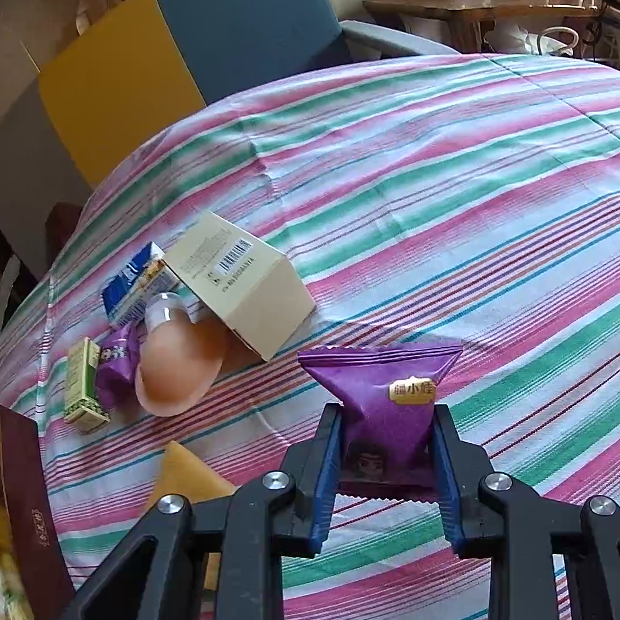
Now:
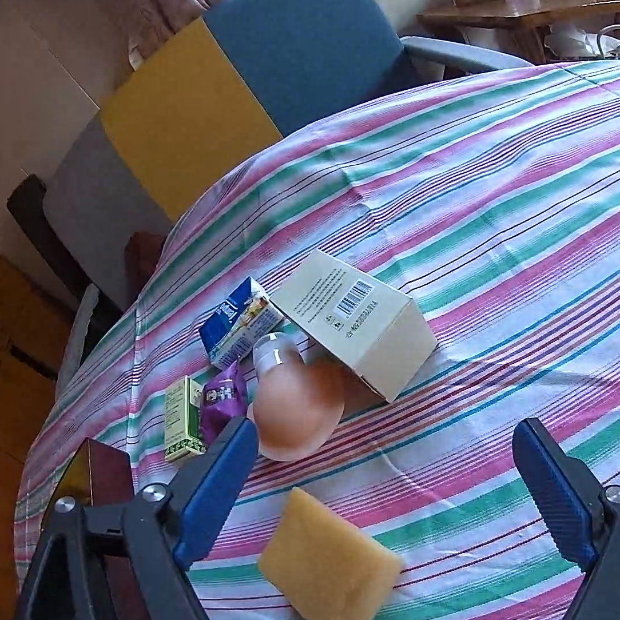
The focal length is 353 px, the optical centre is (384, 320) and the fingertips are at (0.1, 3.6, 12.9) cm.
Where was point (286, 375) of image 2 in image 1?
[170, 332]
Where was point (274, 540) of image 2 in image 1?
[154, 495]
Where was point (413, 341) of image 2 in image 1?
[288, 298]
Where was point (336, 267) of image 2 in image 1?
[223, 228]
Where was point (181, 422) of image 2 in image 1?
[79, 383]
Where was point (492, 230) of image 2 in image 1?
[383, 200]
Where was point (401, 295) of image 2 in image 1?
[277, 253]
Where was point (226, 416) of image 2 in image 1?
[119, 375]
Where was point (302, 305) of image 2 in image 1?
[189, 263]
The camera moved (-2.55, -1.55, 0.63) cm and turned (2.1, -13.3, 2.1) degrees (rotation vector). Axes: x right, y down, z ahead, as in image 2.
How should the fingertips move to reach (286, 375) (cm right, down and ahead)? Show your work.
Match in image 1: (170, 332)
Lens distortion: large, but it has little effect on this depth
Corrected for the turn = (170, 332) rotated by (-2.1, 13.3, -2.1) degrees = (270, 349)
Parallax in y = 349 - 375 = -26 px
Pixels from centre = 349 - 320 = 29 px
Depth = (focal length * move down - pixels from centre * move ahead) / parallax = (353 * (-1.55) - 29 * 0.63) / (-26) = (-547.15 - 18.27) / (-26) = -565.42 / (-26) = 21.7 cm
Right of the camera: about -6.2 cm
Down from the camera: about 3.5 cm
From the fingertips = (right, down, depth) - fingertips = (-6.2, 3.5, 21.7) - (0.1, 3.6, 12.9) = (-6.3, -0.1, 8.8) cm
Between the fingers? no
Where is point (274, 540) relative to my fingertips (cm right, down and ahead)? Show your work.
Match in image 1: (154, 495)
Lens distortion: large, but it has little effect on this depth
Corrected for the turn = (154, 495) rotated by (-2.1, 13.3, -2.1) degrees = (260, 497)
Parallax in y = 497 - 540 = -43 px
Pixels from centre = 497 - 320 = 177 px
Depth = (focal length * move down - pixels from centre * move ahead) / parallax = (353 * (-1.55) - 177 * 0.63) / (-43) = (-547.15 - 111.51) / (-43) = -658.66 / (-43) = 15.3 cm
Right of the camera: about -5.8 cm
Down from the camera: about 11.6 cm
From the fingertips = (right, down, depth) - fingertips = (-5.8, 11.6, 15.3) - (0.1, 3.6, 12.9) = (-5.9, 8.0, 2.4) cm
Between the fingers? no
